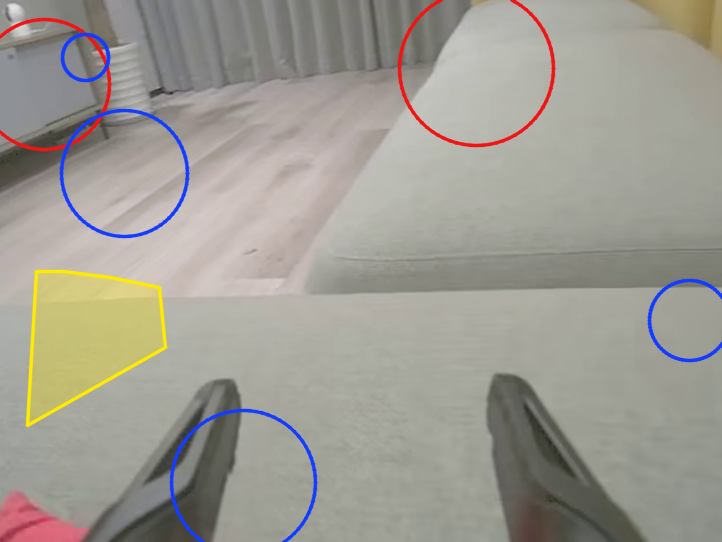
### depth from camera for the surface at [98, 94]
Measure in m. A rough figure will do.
3.0 m

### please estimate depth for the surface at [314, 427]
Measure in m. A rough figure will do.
0.3 m

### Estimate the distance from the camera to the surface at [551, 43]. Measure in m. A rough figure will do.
1.3 m

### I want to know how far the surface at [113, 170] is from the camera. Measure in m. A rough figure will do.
2.5 m

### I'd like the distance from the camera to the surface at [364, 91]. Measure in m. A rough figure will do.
3.1 m

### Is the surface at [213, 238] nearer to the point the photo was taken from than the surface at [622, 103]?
Nope

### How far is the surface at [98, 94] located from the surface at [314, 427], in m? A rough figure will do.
3.1 m

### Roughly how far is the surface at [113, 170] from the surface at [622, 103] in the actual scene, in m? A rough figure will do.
2.2 m

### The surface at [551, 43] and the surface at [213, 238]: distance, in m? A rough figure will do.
0.9 m

